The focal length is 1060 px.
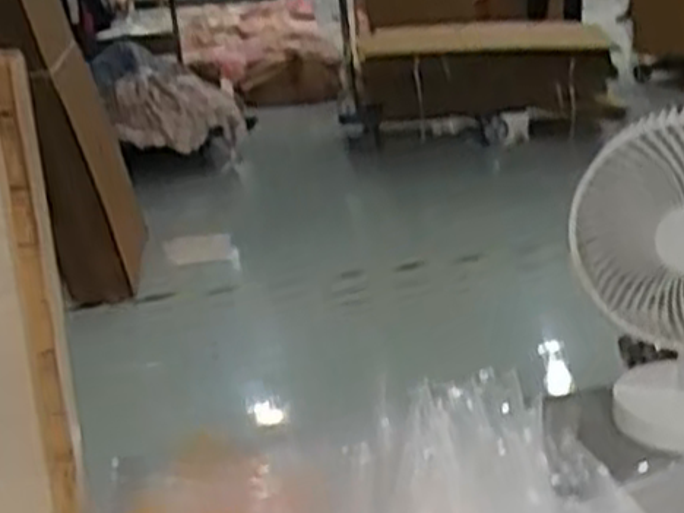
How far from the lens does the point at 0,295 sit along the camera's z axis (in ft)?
2.531

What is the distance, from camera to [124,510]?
816 mm

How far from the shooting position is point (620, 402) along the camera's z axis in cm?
90.5

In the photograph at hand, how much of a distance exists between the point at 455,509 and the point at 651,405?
0.262 metres

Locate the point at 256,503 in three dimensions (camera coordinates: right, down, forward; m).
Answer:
(-0.063, 0.182, 0.790)

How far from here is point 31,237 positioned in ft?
2.382

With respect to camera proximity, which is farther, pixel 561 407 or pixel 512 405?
pixel 561 407

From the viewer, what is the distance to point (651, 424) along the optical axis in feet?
2.907

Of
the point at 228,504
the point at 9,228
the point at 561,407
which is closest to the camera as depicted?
the point at 9,228

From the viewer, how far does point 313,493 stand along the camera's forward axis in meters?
0.774

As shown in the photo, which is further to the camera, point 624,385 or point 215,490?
point 624,385

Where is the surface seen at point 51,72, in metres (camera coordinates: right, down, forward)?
(-0.711, -0.452, 2.656)

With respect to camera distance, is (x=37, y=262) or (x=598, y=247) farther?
(x=598, y=247)

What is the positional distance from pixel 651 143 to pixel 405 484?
0.313 metres

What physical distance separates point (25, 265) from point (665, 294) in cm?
47.7

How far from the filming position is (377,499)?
741 mm

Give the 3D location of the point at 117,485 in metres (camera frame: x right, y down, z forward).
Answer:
(-0.175, 0.180, 0.846)

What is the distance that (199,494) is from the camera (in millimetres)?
805

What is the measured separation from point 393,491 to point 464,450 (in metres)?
0.063

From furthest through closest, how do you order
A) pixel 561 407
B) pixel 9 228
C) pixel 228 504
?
pixel 561 407
pixel 228 504
pixel 9 228

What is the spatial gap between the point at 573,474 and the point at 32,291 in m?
0.413

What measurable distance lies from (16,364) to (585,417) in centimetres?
46.5

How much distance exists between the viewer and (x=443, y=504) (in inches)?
28.36
